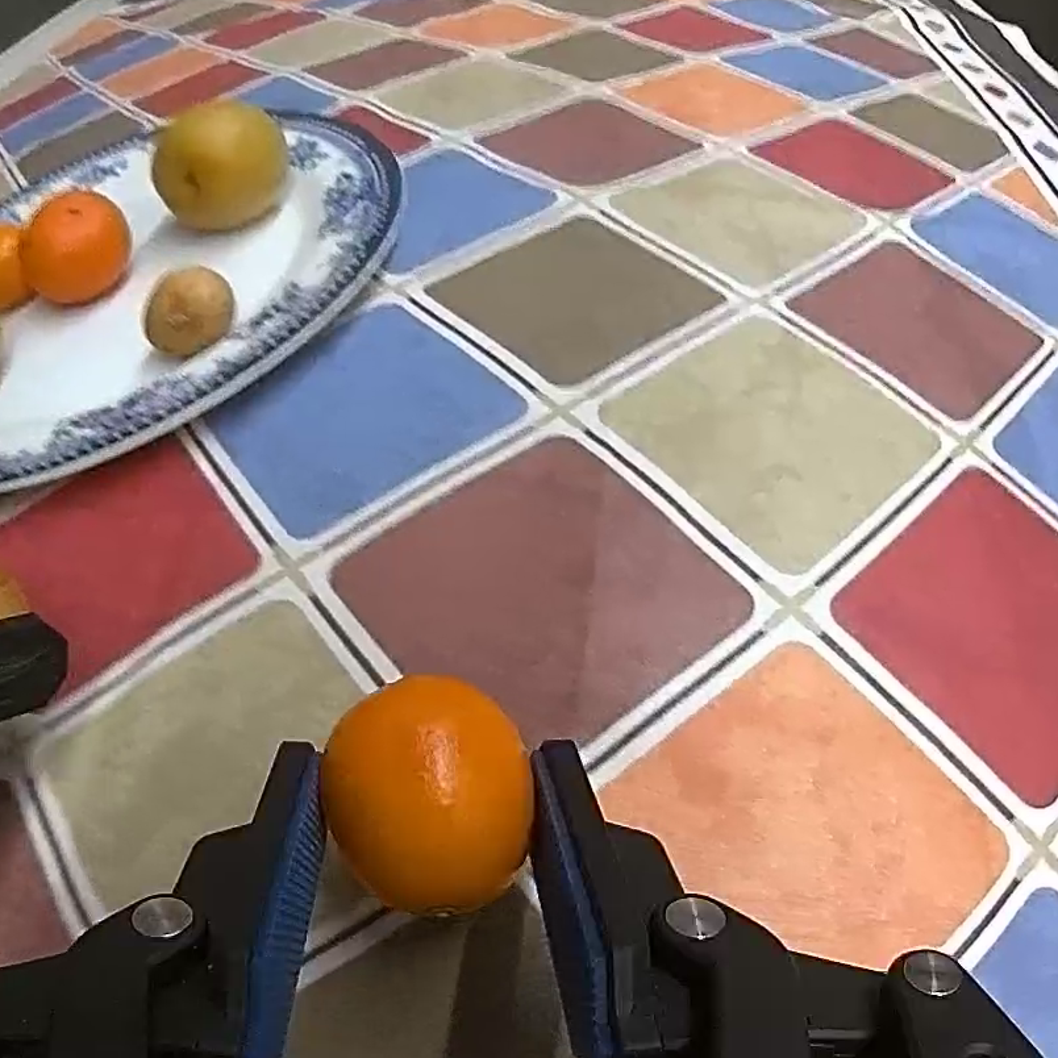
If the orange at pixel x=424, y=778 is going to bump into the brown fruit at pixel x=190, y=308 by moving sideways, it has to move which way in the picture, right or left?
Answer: Left.
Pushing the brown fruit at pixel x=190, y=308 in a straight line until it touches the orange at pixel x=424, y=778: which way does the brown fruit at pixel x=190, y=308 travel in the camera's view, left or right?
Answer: Right.
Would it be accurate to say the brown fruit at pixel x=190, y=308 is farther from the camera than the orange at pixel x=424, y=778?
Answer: Yes.
